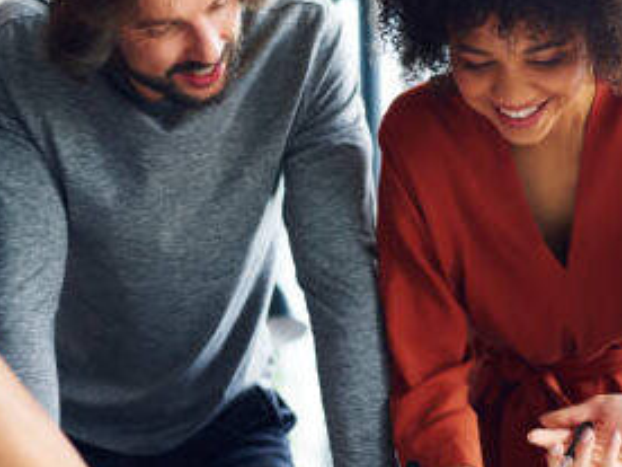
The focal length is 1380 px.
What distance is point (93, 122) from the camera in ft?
5.62

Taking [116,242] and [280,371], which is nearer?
[116,242]

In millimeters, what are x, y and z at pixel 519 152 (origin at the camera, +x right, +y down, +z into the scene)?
(261, -102, 1737)

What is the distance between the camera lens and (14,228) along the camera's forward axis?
5.40 ft

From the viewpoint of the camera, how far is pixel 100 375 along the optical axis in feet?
5.89

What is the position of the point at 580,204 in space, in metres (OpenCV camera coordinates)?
(0.32, -0.04, 1.68)

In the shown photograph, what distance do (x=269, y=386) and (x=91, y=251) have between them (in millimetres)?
332

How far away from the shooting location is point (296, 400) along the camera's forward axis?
692 centimetres

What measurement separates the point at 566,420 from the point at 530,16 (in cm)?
45

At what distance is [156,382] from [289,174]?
1.04 feet

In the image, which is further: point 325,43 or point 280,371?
point 280,371

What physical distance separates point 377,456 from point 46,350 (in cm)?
41

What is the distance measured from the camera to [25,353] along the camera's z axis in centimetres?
159

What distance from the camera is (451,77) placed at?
5.71ft

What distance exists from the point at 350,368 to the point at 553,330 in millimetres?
256

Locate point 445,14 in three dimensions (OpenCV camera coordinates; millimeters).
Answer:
(159, -259, 1636)

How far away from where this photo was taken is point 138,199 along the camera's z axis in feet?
5.65

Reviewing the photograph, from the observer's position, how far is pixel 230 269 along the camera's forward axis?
1.76 meters

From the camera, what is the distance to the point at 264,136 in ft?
5.72

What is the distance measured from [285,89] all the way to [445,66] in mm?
205

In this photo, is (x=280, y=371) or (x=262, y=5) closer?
(x=262, y=5)
